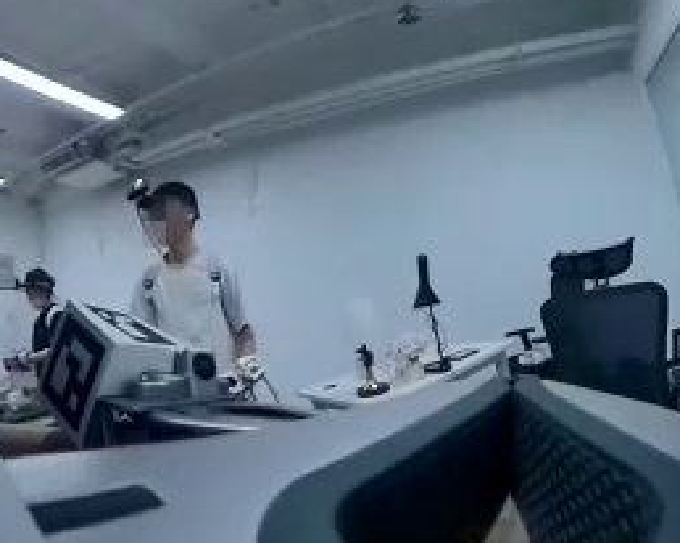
The depth of pixel (610, 162) is 2.46m.
The range from the camera to pixel (454, 172) is 3.10m.
The distance from the camera to pixel (238, 180) is 4.16m.
From the viewpoint of this photo, pixel (383, 206) is 3.40m away.
As far as I can tell, pixel (401, 296) is 3.34m from the camera.
